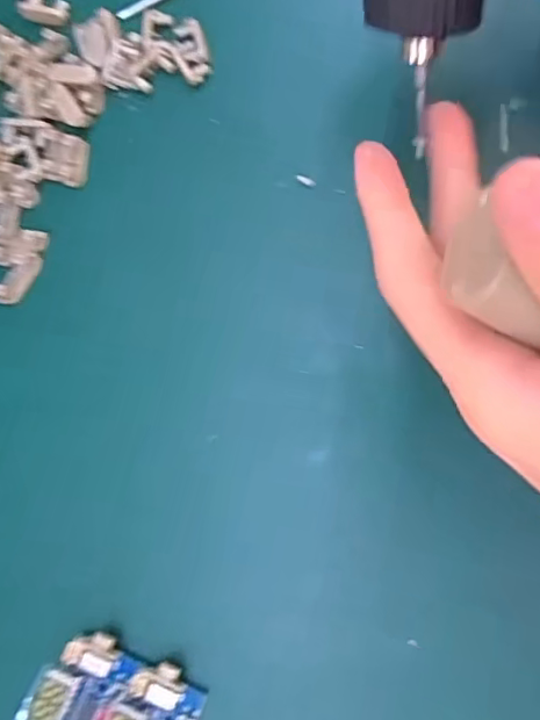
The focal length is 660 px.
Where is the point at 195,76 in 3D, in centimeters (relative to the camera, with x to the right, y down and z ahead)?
(-2.9, -11.2, 24.5)

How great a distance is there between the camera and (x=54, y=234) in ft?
0.83

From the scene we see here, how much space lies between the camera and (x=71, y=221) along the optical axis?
25.3 cm

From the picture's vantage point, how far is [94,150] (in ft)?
0.83

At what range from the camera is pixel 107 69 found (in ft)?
0.81

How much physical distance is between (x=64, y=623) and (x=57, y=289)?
0.11 meters

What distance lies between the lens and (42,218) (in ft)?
0.83

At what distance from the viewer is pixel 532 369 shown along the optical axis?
5.96 inches

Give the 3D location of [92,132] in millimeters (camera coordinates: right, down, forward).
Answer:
(-67, -90, 253)

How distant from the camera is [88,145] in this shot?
253 millimetres

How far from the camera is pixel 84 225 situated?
254mm

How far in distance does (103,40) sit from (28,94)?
1.37 inches

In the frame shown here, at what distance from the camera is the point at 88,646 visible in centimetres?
22.7

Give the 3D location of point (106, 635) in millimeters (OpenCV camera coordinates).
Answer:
(-45, 76, 229)
